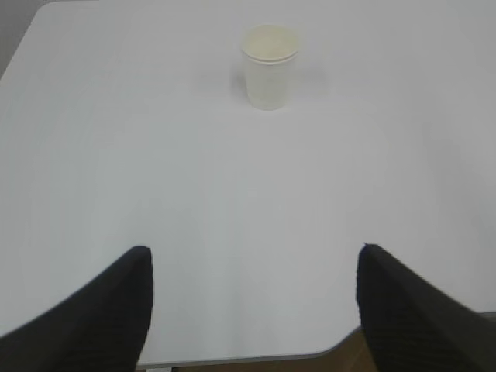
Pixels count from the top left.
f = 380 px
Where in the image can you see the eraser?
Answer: Eraser not found
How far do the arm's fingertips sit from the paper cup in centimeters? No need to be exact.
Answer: About 36 cm
